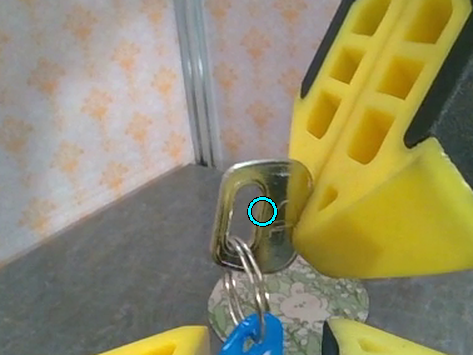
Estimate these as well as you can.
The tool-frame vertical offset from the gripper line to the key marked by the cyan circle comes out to 2.0 cm up.
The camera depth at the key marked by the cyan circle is 10.0 cm.
